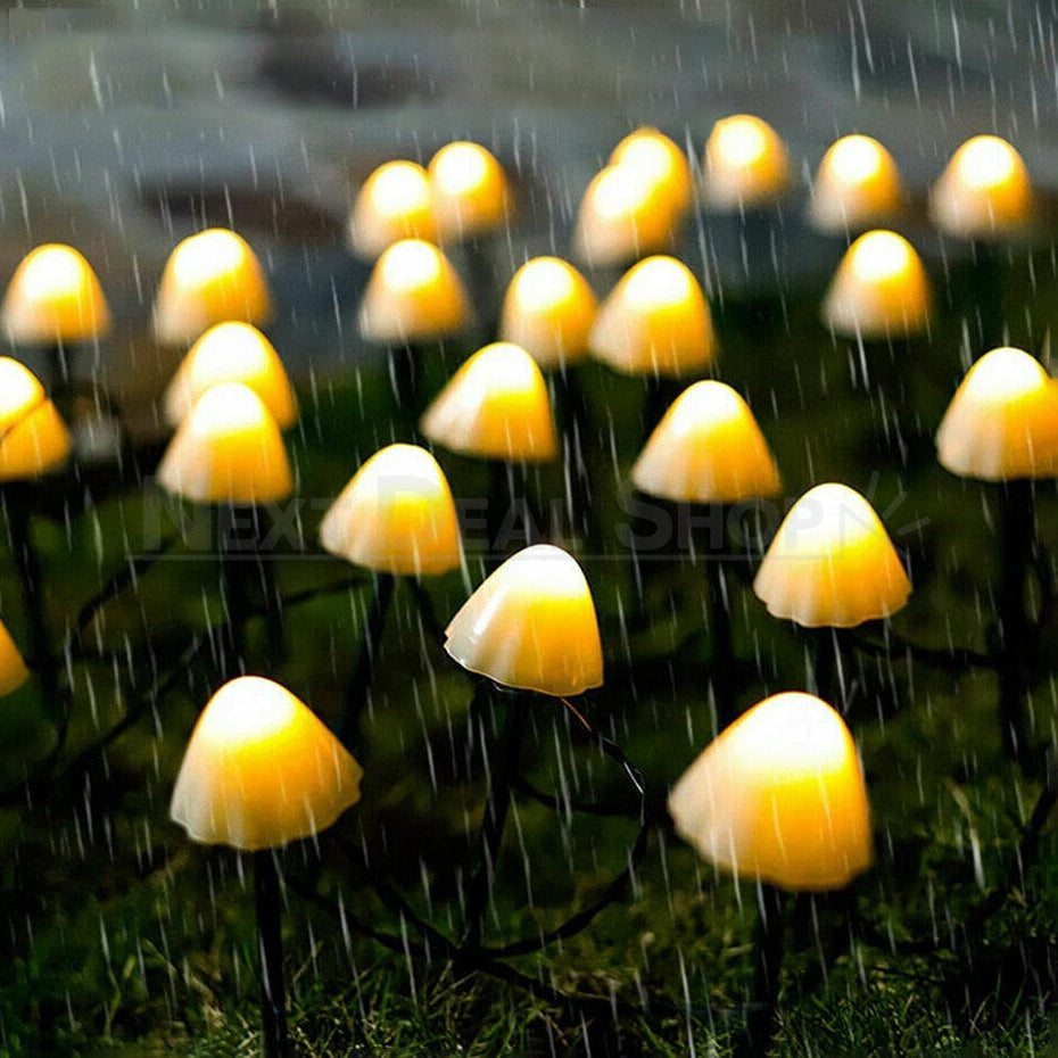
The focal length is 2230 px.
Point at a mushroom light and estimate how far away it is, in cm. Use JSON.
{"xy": [232, 366], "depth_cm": 72.7}
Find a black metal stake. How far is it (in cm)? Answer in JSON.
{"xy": [1015, 613], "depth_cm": 74.9}
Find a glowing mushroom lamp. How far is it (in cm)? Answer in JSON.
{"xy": [523, 660], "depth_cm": 58.9}
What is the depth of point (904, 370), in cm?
88.8
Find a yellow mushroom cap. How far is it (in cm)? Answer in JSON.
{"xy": [780, 798], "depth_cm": 53.7}
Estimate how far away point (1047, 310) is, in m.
0.927
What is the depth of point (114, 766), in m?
0.736
